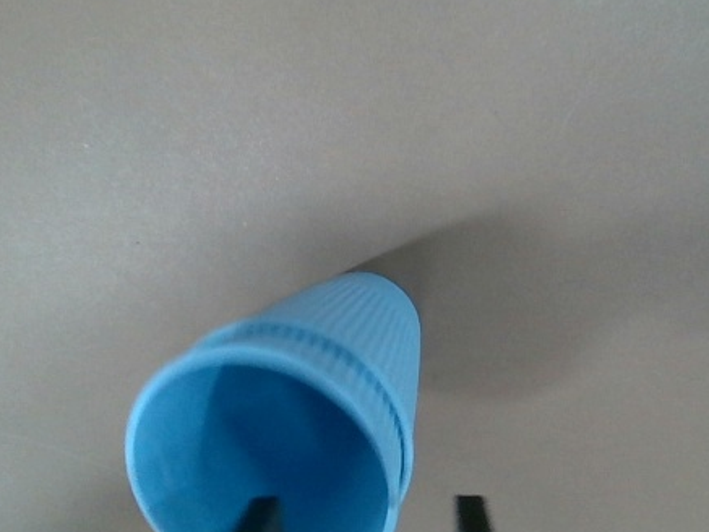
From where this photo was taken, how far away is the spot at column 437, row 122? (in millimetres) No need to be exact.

258 mm

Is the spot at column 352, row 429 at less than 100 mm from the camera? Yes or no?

No

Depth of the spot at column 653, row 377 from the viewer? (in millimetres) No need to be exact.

266 mm

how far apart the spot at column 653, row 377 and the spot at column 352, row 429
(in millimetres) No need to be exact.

136 mm

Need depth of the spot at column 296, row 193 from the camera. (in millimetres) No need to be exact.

280 mm

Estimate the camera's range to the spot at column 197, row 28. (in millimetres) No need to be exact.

269 mm

